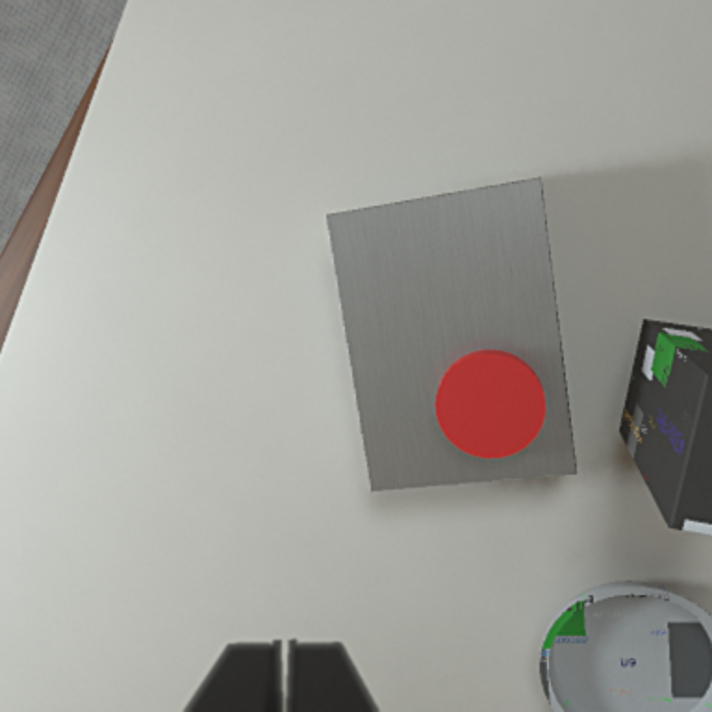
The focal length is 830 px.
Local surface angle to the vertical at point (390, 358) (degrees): 90
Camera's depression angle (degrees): 76
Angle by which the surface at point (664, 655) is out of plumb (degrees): 90
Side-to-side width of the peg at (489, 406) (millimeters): 42
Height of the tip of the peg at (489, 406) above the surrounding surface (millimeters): 10
